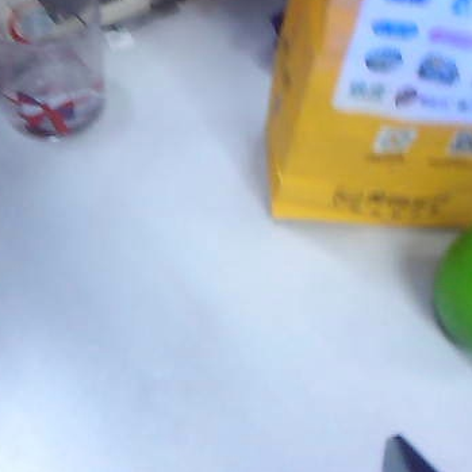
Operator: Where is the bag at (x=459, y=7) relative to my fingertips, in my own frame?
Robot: Getting the fingertips onto the bag requires moving 11.4 cm to the right, 2.3 cm up and 20.5 cm forward.
